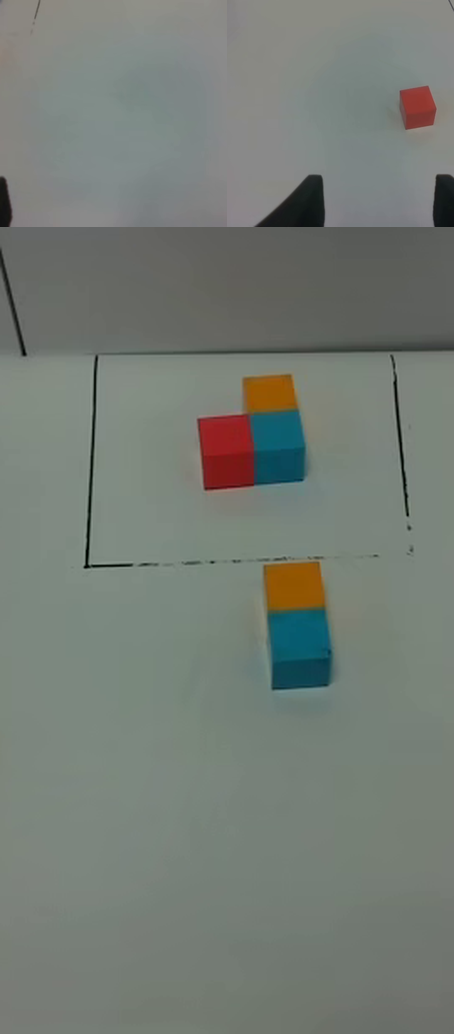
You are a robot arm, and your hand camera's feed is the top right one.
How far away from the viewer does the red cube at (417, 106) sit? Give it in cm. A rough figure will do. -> Somewhere near 36 cm.
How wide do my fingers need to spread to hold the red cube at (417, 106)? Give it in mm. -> Maybe 48 mm.
